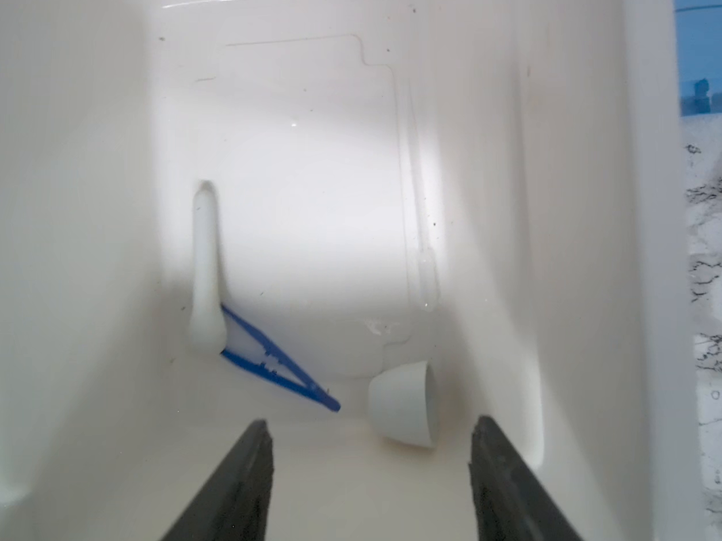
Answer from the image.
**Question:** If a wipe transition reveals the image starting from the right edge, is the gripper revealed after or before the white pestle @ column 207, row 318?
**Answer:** before

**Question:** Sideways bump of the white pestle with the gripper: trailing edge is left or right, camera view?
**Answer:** right

